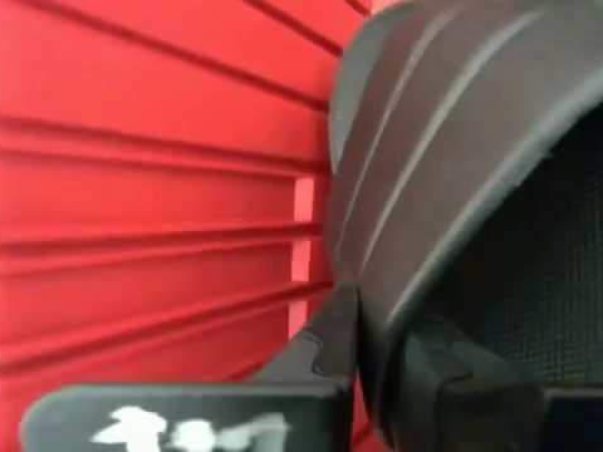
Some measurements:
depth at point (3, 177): 110 mm.
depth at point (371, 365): 85 mm.
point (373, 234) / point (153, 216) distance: 82 mm.
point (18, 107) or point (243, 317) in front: Point (18, 107).
